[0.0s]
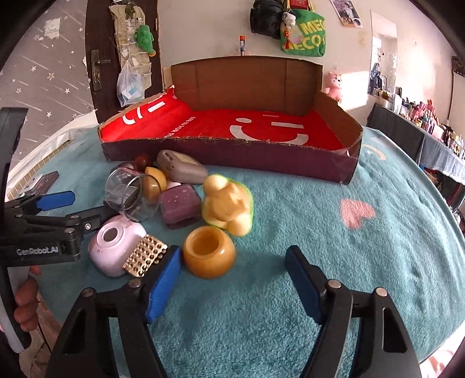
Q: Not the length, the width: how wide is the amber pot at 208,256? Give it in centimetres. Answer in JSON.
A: {"answer_cm": 3.6}
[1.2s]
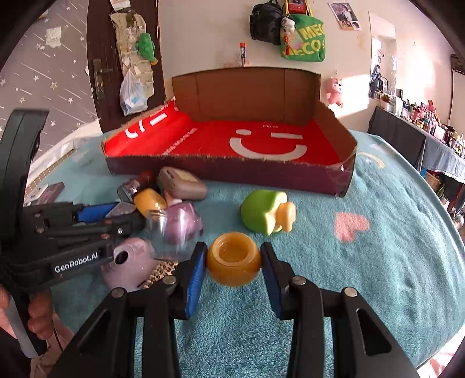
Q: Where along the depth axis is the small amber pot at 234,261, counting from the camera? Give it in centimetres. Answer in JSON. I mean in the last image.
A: {"answer_cm": 10.8}
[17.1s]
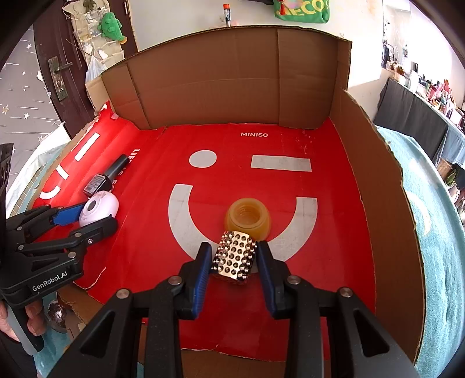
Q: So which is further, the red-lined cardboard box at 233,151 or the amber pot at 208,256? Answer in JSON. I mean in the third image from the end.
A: {"answer": "red-lined cardboard box"}
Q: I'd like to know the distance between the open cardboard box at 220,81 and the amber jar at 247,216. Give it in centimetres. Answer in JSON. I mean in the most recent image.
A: {"answer_cm": 17.4}
